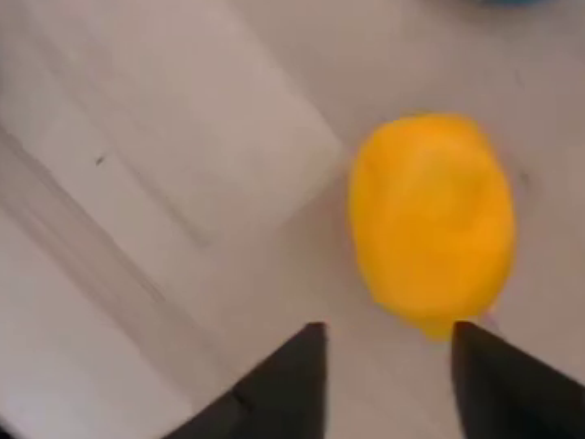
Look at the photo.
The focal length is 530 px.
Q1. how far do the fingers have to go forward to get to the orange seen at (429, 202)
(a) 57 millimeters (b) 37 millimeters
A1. a

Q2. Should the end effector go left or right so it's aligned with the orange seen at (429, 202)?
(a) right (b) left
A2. a

